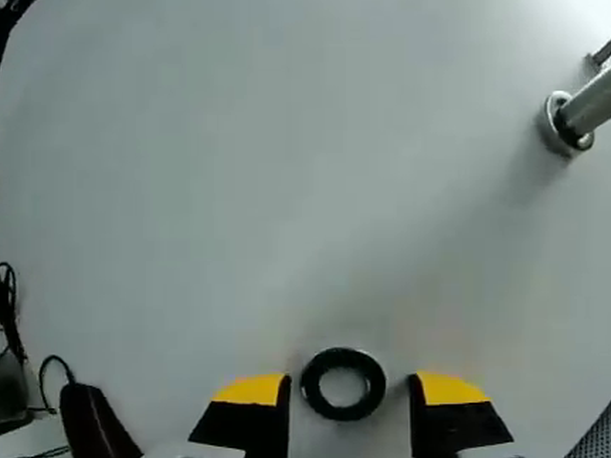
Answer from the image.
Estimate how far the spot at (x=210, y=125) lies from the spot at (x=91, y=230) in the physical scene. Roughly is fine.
98 mm.
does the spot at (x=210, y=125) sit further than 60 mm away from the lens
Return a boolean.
True
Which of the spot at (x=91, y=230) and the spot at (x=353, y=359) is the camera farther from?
The spot at (x=91, y=230).
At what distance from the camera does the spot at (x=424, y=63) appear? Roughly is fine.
133 mm.
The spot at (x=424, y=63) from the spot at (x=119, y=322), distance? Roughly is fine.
216 mm.
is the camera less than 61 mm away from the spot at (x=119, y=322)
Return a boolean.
False
